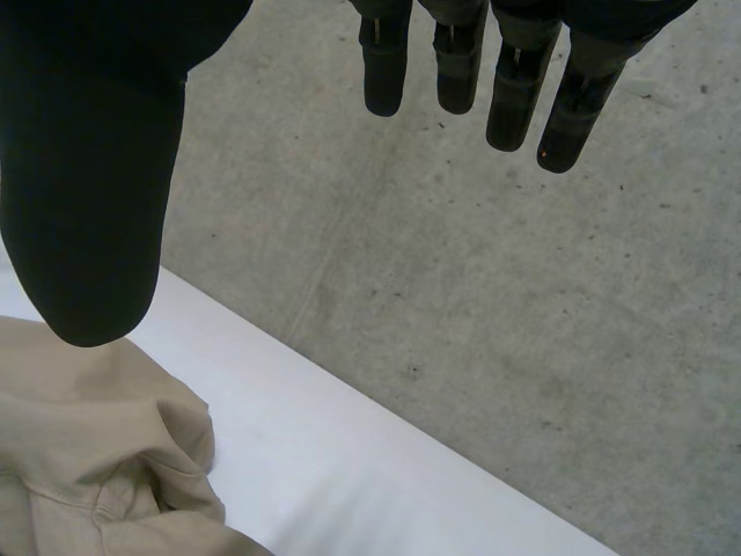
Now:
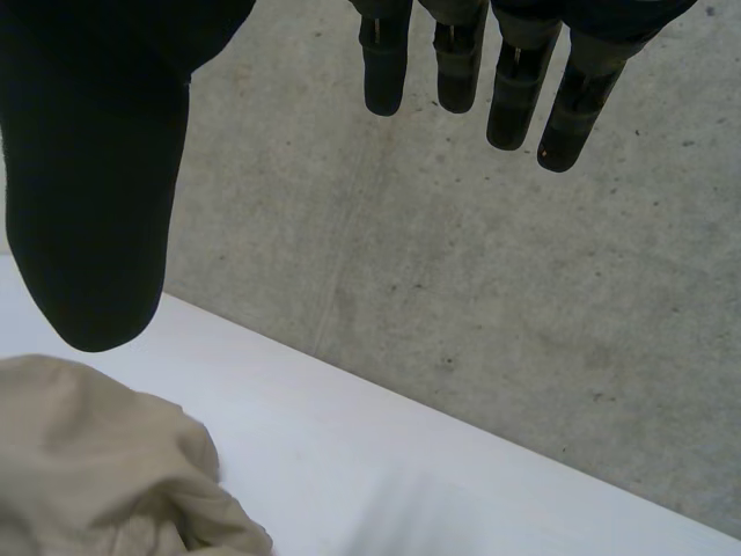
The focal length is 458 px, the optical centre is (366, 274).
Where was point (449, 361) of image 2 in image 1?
[414, 370]
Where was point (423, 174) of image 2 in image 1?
[419, 190]
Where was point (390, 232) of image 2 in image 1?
[379, 239]
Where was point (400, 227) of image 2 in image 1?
[389, 236]
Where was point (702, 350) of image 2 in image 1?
[646, 396]
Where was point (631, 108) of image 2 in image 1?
[620, 164]
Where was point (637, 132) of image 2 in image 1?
[621, 187]
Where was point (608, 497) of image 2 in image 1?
[539, 518]
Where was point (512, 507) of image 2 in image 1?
[449, 514]
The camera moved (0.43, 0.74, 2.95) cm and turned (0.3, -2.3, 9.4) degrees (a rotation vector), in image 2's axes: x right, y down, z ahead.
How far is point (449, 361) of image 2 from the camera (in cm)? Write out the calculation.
In image 1: (414, 370)
Lens distortion: small
Corrected for the turn = (414, 370) rotated by (-0.3, 2.3, -9.4) degrees = (448, 362)
Parallax in x = 448 - 449 = -1 px, too small to triangulate
Depth: about 67.2 cm
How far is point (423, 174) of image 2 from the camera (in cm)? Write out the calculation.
In image 1: (419, 190)
Lens distortion: small
Corrected for the turn = (419, 190) rotated by (-0.3, 2.3, -9.4) degrees = (423, 183)
Parallax in y = 183 - 174 = 9 px, too small to triangulate
Depth: about 66.4 cm
